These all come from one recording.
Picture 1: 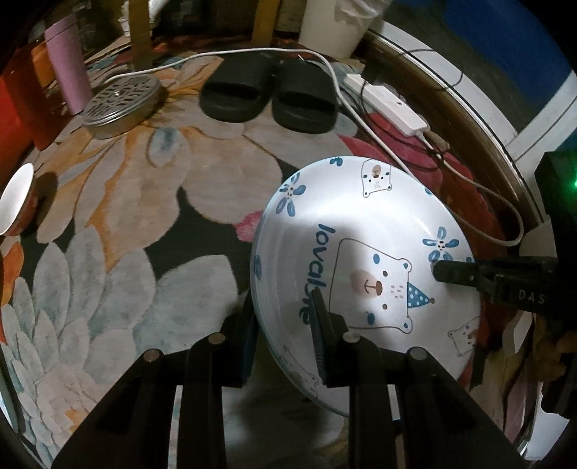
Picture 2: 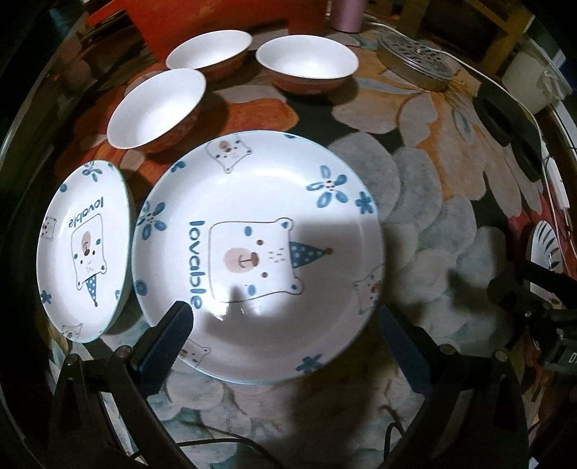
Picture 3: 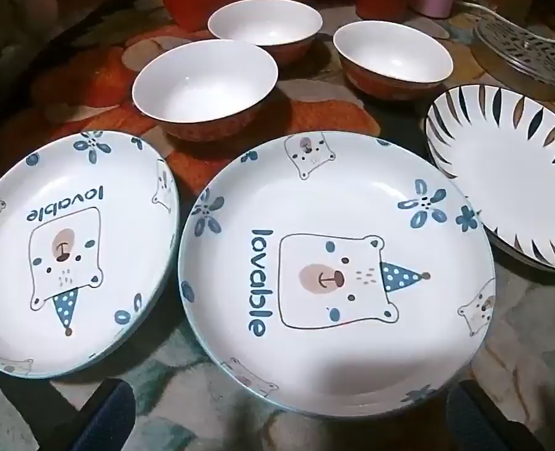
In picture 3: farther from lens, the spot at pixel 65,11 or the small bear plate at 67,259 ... spot at pixel 65,11
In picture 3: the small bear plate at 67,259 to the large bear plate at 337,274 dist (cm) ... 19
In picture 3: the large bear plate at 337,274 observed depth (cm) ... 23
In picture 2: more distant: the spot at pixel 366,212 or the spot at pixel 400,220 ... spot at pixel 400,220
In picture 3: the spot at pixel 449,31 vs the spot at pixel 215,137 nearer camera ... spot at pixel 215,137
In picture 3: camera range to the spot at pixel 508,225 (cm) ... 25
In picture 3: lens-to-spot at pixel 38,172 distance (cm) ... 27
